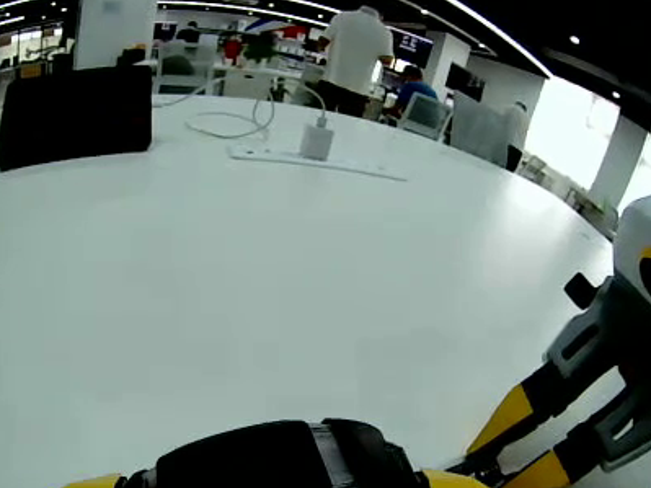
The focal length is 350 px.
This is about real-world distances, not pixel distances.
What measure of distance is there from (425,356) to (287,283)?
111mm

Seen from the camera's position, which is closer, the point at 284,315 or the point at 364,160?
the point at 284,315

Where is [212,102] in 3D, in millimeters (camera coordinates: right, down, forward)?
(-285, -392, 844)

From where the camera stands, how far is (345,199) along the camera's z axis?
1.393 feet

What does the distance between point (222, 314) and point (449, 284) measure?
21.6cm

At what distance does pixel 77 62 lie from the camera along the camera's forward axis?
3826mm

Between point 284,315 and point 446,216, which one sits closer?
point 284,315

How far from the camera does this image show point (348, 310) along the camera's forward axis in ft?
0.79

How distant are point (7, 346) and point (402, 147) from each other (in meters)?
0.89

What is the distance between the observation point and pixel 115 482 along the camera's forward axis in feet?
0.23

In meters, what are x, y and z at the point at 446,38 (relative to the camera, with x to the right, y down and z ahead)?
(2.264, -3.833, 5.270)

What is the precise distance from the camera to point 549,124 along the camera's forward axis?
4.65m

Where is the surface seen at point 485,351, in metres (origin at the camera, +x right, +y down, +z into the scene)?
(0.130, 0.079, 0.246)

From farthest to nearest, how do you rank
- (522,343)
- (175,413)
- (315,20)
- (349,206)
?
(315,20) > (349,206) > (522,343) > (175,413)

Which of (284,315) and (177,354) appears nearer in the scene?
(177,354)

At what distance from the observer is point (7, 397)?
106 millimetres

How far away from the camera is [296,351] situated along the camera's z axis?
0.640 ft

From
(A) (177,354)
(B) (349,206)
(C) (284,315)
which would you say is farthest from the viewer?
(B) (349,206)

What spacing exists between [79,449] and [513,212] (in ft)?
2.65

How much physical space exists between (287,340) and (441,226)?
316 mm

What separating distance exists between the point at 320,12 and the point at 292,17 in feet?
1.70

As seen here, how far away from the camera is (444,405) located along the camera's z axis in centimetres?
18.9

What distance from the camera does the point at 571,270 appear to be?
20.89 inches
